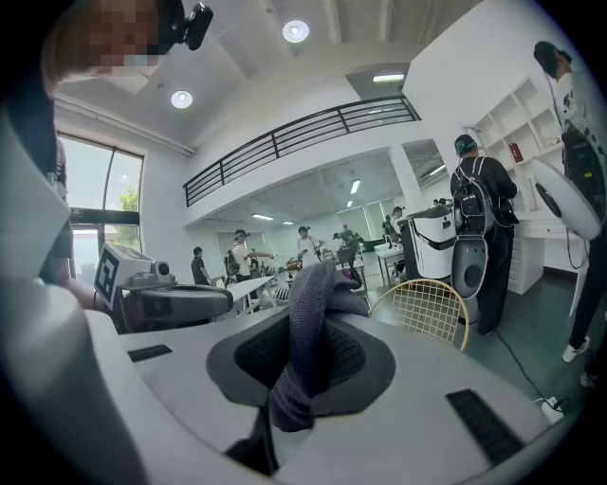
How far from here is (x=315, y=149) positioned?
237.1cm

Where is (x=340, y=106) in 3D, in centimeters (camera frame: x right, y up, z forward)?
(76.8, 277.9, 234.3)

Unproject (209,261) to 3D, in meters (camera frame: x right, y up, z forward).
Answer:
(-3.004, -0.751, 4.009)

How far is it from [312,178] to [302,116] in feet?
4.698

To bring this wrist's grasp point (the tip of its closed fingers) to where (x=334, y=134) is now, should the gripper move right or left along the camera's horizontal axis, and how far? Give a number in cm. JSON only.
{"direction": "right", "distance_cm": 60.8}

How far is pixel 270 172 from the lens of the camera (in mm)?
2607

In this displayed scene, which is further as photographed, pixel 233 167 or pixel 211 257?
pixel 211 257

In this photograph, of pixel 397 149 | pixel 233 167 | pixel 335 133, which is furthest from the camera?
pixel 233 167

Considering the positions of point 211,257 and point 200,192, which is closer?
point 200,192

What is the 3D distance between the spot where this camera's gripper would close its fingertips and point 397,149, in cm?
304.1

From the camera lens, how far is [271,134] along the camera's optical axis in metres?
2.729

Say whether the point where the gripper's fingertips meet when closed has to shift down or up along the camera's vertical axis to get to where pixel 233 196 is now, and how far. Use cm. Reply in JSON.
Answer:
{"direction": "up", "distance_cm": 95.2}

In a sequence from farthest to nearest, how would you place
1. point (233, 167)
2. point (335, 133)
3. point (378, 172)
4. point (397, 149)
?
point (378, 172) → point (233, 167) → point (335, 133) → point (397, 149)

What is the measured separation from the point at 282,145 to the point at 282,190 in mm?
1181

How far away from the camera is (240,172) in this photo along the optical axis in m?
2.996

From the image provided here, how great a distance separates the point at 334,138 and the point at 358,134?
1.496 ft

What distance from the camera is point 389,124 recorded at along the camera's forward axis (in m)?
2.007

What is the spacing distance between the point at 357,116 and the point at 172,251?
5.237 metres

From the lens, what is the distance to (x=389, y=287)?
2104 millimetres

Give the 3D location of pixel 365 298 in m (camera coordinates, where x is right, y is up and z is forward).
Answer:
(0.942, -0.938, 2.018)

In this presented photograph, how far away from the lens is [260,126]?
2785 millimetres

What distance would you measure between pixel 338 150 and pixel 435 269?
2.371 metres

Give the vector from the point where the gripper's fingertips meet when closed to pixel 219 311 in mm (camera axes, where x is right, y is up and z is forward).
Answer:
(-83, -25, 23)

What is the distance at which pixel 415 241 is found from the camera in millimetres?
1578

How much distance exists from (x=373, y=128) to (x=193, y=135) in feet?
14.725

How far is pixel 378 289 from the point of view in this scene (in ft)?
7.135

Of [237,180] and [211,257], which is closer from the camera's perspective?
[237,180]
